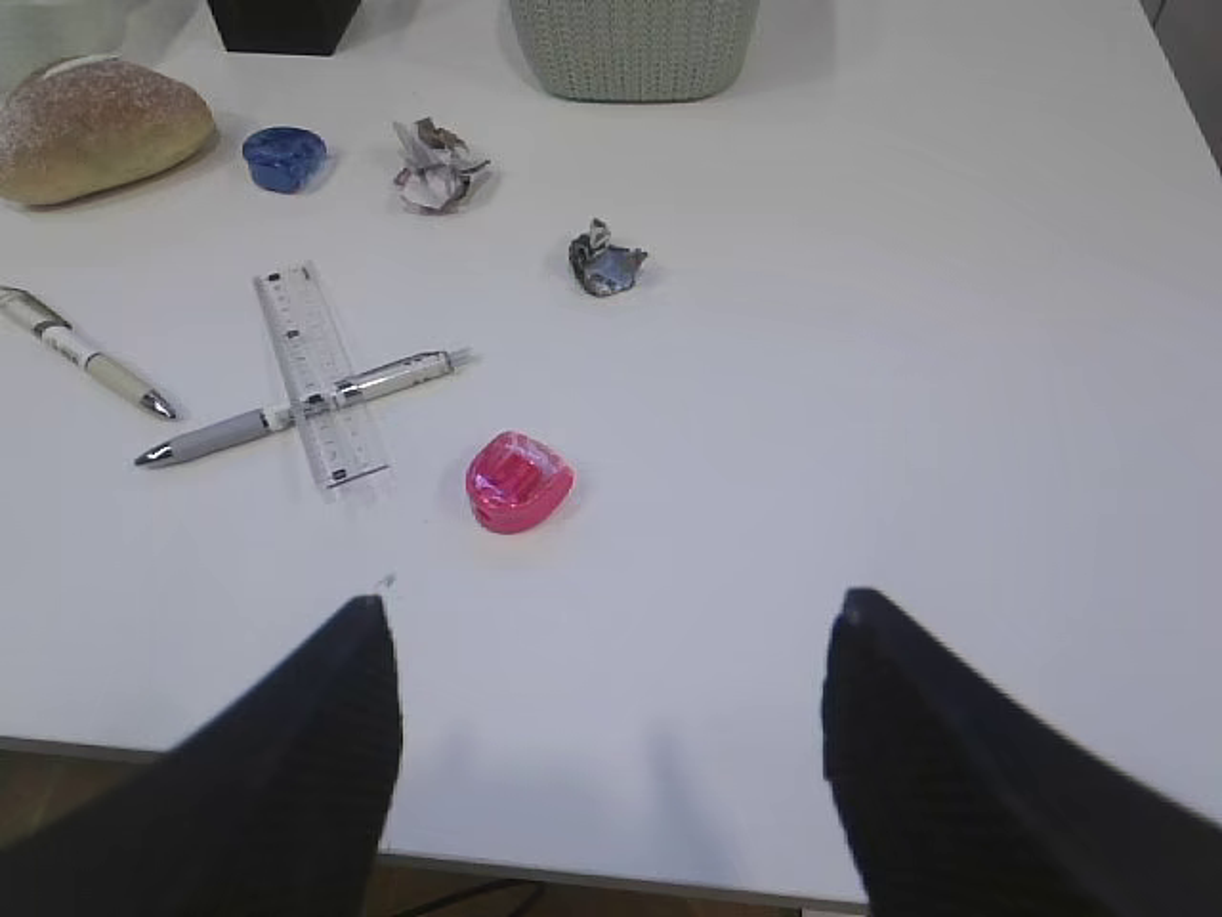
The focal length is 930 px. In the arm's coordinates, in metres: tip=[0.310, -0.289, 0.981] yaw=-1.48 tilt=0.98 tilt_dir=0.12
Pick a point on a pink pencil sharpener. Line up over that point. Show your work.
Pink pencil sharpener: pixel (518, 480)
Where the gripper would land: (623, 848)
Offset right in the image ≈ -0.040 m
Offset up in the image ≈ 0.135 m
Image right, in the arm's axes = (cos(yaw), sin(yaw)) = (cos(-1.48), sin(-1.48)) = (0.091, -0.996)
Image up, in the arm's axes = (-sin(yaw), cos(yaw)) = (0.996, 0.091)
Move = offset right × image right + offset up × image up = -0.040 × (0.091, -0.996) + 0.135 × (0.996, 0.091) = (0.131, 0.052) m
Target = tip + move = (0.310, -0.289) + (0.131, 0.052) = (0.441, -0.237) m
Length of the move = √(0.131² + 0.052²) = 0.141 m
Lined up already (within 0.02 m)? 0.141 ≥ 0.02, so no
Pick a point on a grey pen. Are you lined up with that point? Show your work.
Grey pen: pixel (281, 415)
Where the gripper would land: (623, 848)
Offset right in the image ≈ -0.146 m
Offset up in the image ≈ 0.177 m
Image right, in the arm's axes = (cos(yaw), sin(yaw)) = (cos(-1.48), sin(-1.48)) = (0.091, -0.996)
Image up, in the arm's axes = (-sin(yaw), cos(yaw)) = (0.996, 0.091)
Move = offset right × image right + offset up × image up = -0.146 × (0.091, -0.996) + 0.177 × (0.996, 0.091) = (0.163, 0.162) m
Target = tip + move = (0.310, -0.289) + (0.163, 0.162) = (0.473, -0.127) m
Length of the move = √(0.163² + 0.162²) = 0.230 m
Lined up (within 0.02 m)? 0.230 ≥ 0.02, so no
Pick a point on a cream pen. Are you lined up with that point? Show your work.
Cream pen: pixel (86, 352)
Where the gripper would land: (623, 848)
Offset right in the image ≈ -0.242 m
Offset up in the image ≈ 0.216 m
Image right, in the arm's axes = (cos(yaw), sin(yaw)) = (cos(-1.48), sin(-1.48)) = (0.091, -0.996)
Image up, in the arm's axes = (-sin(yaw), cos(yaw)) = (0.996, 0.091)
Move = offset right × image right + offset up × image up = -0.242 × (0.091, -0.996) + 0.216 × (0.996, 0.091) = (0.193, 0.261) m
Target = tip + move = (0.310, -0.289) + (0.193, 0.261) = (0.503, -0.028) m
Length of the move = √(0.193² + 0.261²) = 0.325 m
Lined up (within 0.02 m)? 0.325 ≥ 0.02, so no
